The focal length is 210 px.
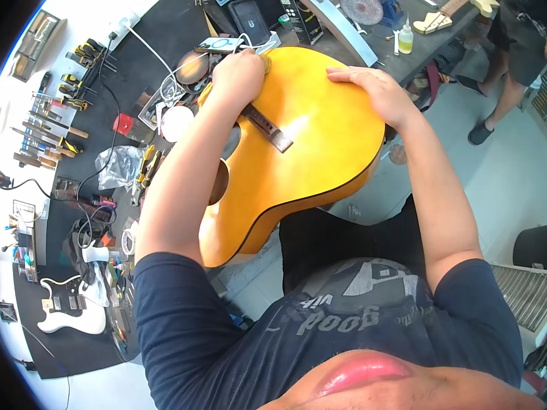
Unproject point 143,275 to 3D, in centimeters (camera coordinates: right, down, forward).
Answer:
(-16.4, 8.6, 21.4)

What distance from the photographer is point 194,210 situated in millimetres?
285

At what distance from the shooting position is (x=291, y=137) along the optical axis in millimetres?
331

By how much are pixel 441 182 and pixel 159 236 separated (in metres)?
0.398

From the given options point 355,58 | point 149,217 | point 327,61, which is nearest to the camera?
point 149,217

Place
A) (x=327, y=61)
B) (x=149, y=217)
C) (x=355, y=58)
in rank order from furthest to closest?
(x=355, y=58), (x=327, y=61), (x=149, y=217)

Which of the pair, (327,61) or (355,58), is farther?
(355,58)

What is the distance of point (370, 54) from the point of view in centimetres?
36.1

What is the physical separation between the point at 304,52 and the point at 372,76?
0.192 m

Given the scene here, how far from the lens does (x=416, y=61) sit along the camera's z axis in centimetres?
34.8

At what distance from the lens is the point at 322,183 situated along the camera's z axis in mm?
307

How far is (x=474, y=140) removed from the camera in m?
0.793

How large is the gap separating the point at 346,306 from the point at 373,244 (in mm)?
313

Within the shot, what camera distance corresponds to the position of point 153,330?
178 millimetres

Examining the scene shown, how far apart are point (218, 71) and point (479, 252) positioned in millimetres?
550

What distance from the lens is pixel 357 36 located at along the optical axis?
1.126ft

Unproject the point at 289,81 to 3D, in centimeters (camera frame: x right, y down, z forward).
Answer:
(2.5, -23.3, 34.5)

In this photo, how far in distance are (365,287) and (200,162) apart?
1.046ft

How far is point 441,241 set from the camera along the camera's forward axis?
0.823 ft

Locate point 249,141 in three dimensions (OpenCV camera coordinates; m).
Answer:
(-0.044, -0.112, 0.359)

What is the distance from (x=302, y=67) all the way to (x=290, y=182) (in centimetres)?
22.9

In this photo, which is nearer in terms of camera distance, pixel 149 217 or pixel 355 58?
pixel 149 217
